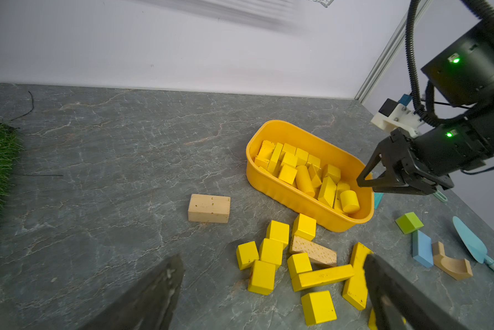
To slide the light blue block at (422, 247) away from the yellow building blocks, which way should I push it, left or right, from the camera's view? -> right
Which wording, closer to or farther from, turns 'the yellow building blocks is ___ the lens than the light blue block at (422, 247)' into an incorrect statement? -> farther from
Turn the picture a quarter turn counterclockwise: would the yellow building blocks be above or below the green wooden cube at (409, 222)? -> below
Seen from in front of a backlit sign showing this photo, does the light blue block at (422, 247) appear to the left or right of the plain tan wooden block at (313, 252)? -> right
If a flash went off at the camera, which object would its light reach first, the yellow building blocks or the green wooden cube at (409, 222)? -> the yellow building blocks
One statement says the green wooden cube at (409, 222) is right of the image centre; another says it is left. Which should be rejected, the second or the first? -> the second
